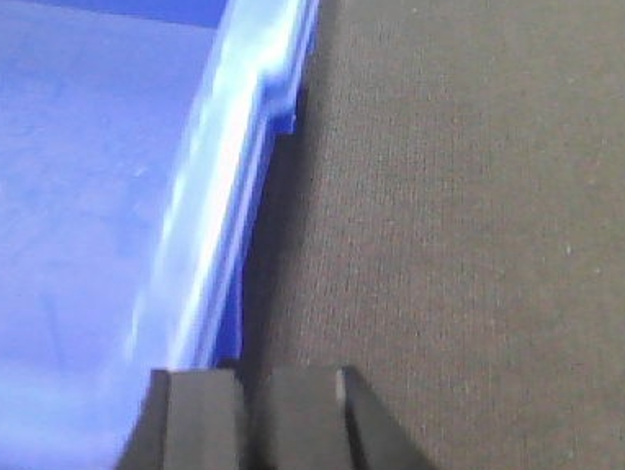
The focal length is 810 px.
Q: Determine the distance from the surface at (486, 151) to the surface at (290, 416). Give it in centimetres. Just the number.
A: 35.3
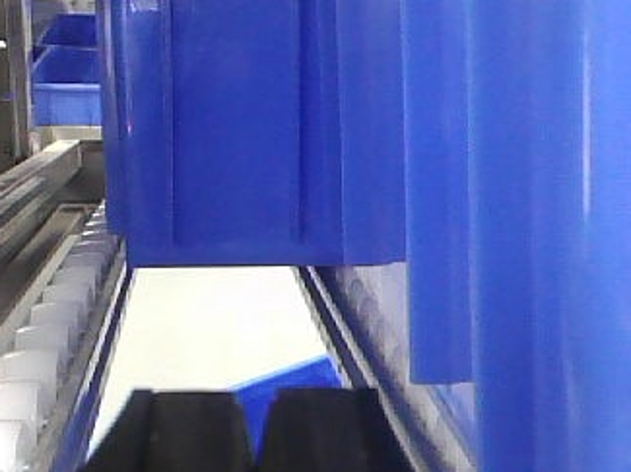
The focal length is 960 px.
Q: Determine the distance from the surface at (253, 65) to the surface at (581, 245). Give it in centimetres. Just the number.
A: 36.4
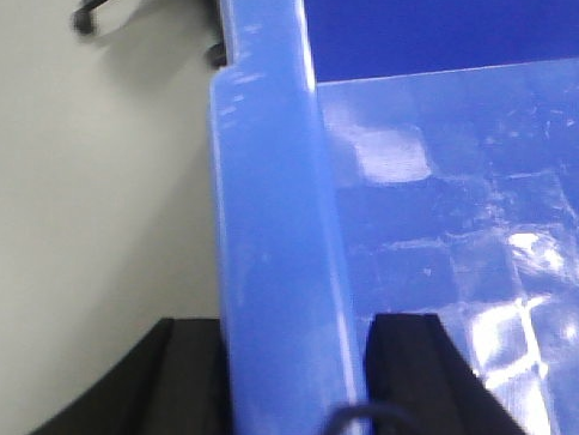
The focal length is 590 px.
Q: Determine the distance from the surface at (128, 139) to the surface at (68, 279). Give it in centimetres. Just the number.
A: 29.7
